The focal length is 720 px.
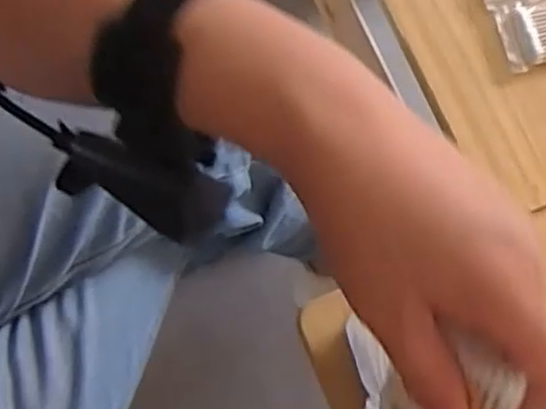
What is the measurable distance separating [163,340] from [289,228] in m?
0.546

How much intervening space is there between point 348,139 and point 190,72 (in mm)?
65

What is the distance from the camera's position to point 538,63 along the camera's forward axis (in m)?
0.643

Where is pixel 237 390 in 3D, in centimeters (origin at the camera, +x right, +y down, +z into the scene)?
(-5.4, 28.6, 110.1)

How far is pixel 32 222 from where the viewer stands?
487 millimetres

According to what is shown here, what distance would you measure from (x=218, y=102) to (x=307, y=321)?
341mm

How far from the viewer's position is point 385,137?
9.65 inches

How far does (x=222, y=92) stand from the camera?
0.844ft

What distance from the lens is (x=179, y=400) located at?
1101 mm

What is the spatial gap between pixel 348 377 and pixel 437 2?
1.139ft

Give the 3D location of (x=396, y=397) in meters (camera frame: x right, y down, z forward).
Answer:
(0.053, 0.082, 0.303)

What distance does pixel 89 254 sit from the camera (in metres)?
0.505

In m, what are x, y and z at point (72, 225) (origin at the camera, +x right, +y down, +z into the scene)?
(-0.138, 0.014, 0.497)

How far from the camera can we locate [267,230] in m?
0.596

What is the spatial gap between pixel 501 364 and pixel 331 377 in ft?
1.098

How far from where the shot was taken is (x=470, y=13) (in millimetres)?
655

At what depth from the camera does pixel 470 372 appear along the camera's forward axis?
25.5cm
